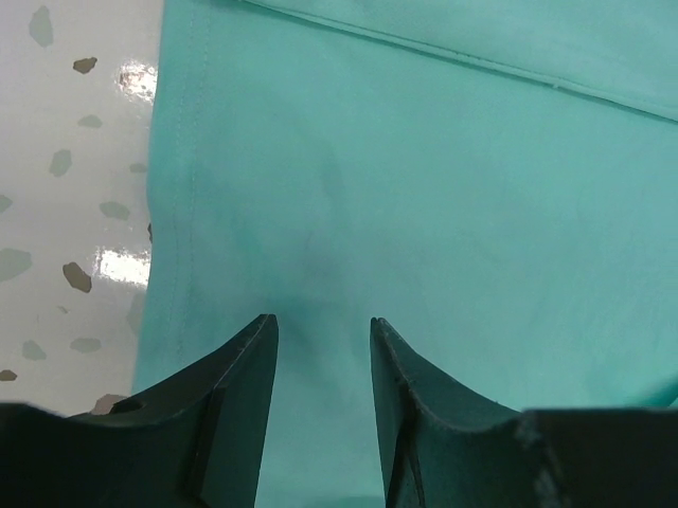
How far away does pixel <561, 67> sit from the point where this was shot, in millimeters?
Close to 190 mm.
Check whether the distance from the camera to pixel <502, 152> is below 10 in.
yes
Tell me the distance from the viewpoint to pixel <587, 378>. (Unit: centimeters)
22.3 cm or so.
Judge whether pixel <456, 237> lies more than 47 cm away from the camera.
no
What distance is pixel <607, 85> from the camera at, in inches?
7.7 in from the camera.
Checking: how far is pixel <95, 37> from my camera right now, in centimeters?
Looks like 15.6 cm.
